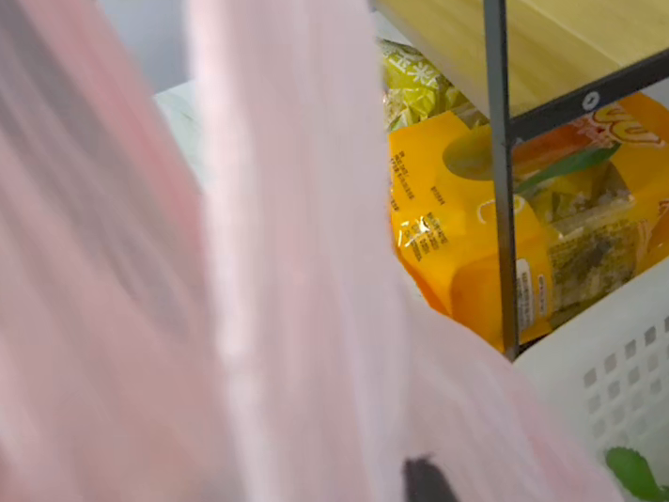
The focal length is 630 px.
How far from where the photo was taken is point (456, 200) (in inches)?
14.77

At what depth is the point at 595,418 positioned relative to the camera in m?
0.277

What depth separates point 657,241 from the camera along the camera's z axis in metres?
0.349

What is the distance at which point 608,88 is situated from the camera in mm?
248

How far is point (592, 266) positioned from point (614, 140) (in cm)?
6.7

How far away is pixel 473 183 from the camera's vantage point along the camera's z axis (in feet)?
1.244

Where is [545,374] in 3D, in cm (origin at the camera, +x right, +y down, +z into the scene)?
(8.0, 4.2, 25.5)

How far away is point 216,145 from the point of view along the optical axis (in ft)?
0.214

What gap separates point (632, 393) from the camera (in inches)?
11.08

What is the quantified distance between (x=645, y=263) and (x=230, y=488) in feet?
1.099

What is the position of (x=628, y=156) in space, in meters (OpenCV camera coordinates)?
(0.158, -0.050, 0.344)

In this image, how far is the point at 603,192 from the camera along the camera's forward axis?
33.8 centimetres

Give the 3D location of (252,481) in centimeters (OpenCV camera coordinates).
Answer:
(-0.8, 2.1, 6.7)

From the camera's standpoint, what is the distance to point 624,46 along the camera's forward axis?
25.5cm
